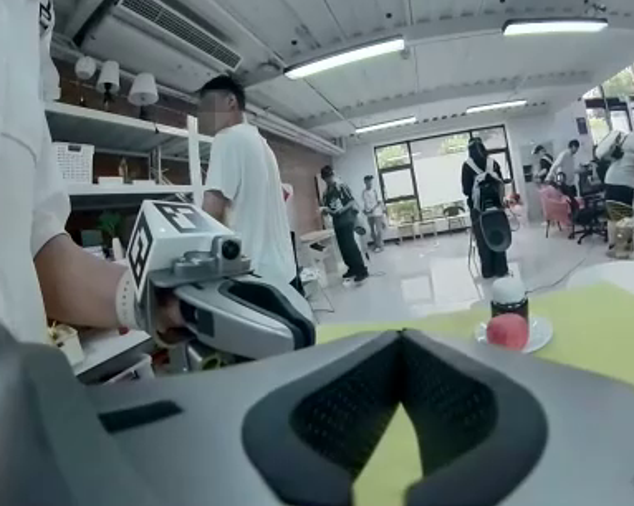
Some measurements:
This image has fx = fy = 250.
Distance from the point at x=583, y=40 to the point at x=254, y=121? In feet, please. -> 15 feet
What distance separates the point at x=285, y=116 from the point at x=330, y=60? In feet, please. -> 7 feet
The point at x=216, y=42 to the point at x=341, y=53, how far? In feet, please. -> 3 feet
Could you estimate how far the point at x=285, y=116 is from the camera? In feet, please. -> 13 feet
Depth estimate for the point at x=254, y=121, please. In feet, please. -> 10 feet
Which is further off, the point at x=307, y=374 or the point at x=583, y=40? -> The point at x=583, y=40
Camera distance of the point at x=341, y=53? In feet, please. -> 6 feet
